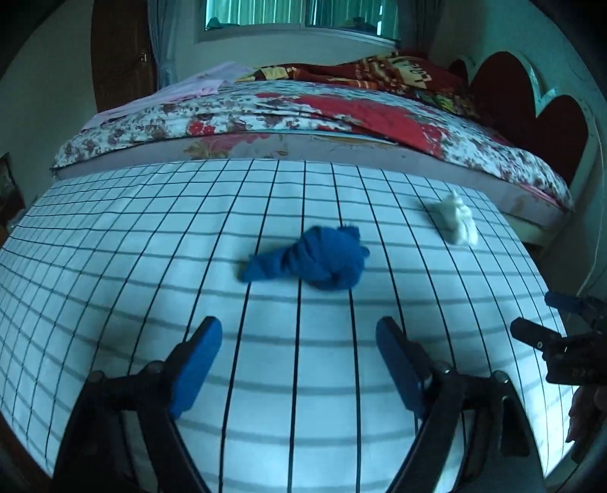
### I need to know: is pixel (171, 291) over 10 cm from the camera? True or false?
true

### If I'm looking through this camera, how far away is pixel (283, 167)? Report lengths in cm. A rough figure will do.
It's roughly 36 cm from the lens.

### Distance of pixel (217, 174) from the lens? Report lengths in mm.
I'd say 339 mm.

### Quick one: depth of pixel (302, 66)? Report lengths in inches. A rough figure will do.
41 in from the camera.

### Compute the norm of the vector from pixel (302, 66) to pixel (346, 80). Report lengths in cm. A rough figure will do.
My estimate is 34 cm.

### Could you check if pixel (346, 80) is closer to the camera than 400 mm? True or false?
false

